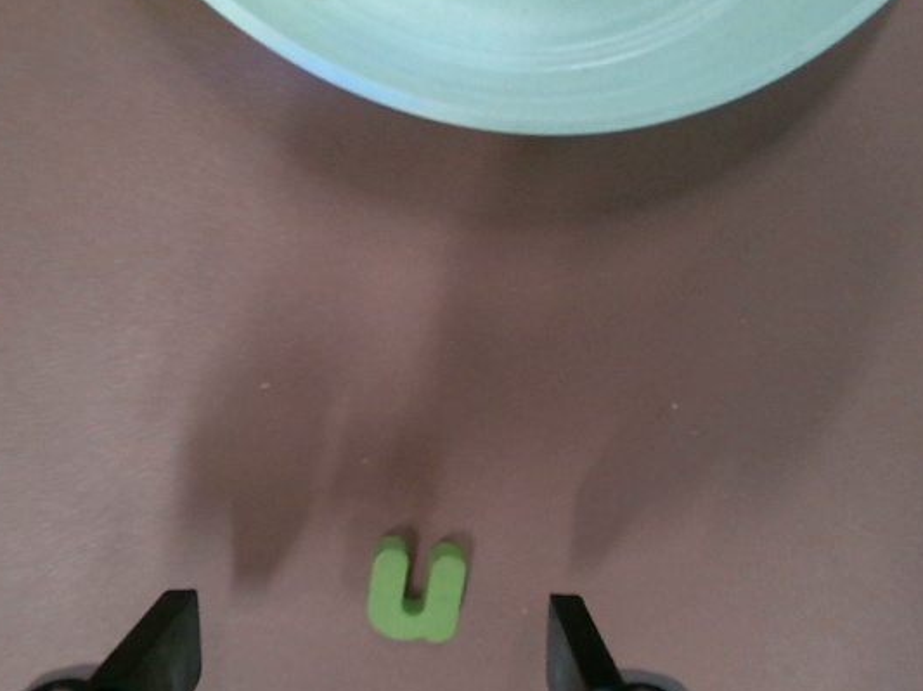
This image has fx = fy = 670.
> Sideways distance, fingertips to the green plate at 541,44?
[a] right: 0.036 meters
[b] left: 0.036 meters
[a] right: 0.036 meters
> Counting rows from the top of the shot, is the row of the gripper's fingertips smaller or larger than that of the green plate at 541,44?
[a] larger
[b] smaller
[a] larger
